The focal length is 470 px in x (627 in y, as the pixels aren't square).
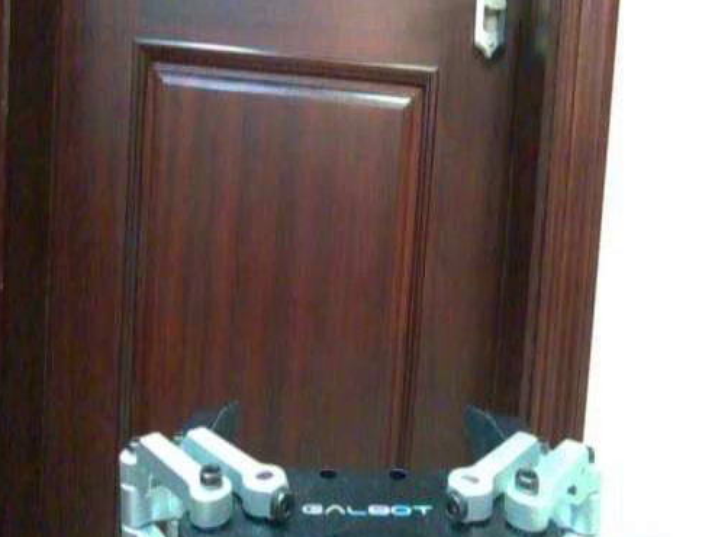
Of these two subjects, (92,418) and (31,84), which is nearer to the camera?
(31,84)

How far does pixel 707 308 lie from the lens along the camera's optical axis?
0.639 metres

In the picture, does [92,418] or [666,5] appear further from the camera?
[92,418]

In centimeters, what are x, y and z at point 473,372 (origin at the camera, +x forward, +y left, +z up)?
(73.2, -17.5, -11.9)

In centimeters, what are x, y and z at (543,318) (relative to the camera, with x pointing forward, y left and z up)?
(61.5, -23.4, -4.8)

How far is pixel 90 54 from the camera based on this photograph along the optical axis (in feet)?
2.231

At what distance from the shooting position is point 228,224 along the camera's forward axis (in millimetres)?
705

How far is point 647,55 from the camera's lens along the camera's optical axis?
625 millimetres

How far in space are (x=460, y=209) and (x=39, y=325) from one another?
64.7cm

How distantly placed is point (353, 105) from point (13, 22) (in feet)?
1.521

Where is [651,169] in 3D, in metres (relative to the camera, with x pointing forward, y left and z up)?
(0.629, -0.379, 0.097)

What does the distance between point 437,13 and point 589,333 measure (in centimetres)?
39.9

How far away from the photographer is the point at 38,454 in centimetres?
69.3

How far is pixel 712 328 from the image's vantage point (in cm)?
64.0

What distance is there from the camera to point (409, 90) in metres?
0.712

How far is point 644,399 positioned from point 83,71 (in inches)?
33.97

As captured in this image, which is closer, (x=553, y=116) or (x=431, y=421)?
(x=553, y=116)

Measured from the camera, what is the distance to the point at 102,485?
2.341ft

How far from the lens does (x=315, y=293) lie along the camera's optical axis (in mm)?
717

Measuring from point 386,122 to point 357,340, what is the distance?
0.251 metres

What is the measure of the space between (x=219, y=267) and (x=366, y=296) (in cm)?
22.6
